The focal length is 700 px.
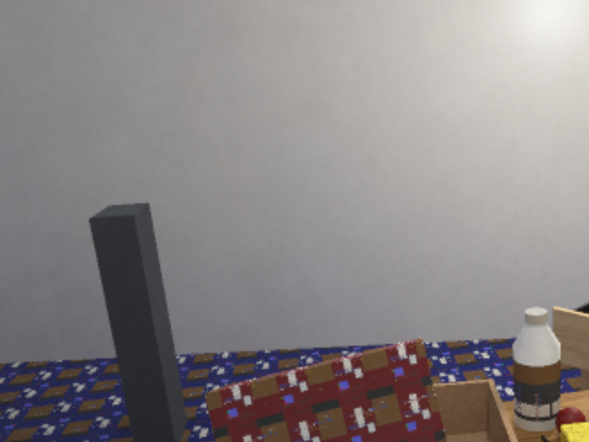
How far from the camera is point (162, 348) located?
2538 millimetres

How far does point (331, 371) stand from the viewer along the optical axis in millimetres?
640

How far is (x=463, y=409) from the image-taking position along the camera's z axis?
2.865 feet

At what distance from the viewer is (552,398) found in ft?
2.794

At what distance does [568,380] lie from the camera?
2.652 metres
